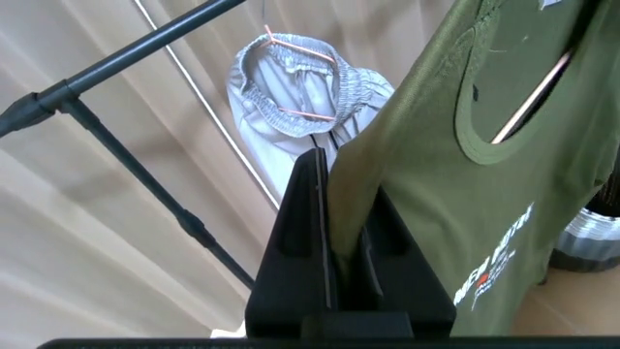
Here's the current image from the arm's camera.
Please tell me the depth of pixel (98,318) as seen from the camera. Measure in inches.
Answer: approximately 41.4 in
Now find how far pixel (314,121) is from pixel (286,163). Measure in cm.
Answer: approximately 19.9 cm
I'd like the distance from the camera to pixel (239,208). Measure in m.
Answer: approximately 1.006 m
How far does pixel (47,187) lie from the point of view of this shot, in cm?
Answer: approximately 76.2 cm
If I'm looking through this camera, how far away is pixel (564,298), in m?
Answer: approximately 1.010 m
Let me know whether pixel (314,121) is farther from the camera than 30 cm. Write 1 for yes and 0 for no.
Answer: 1
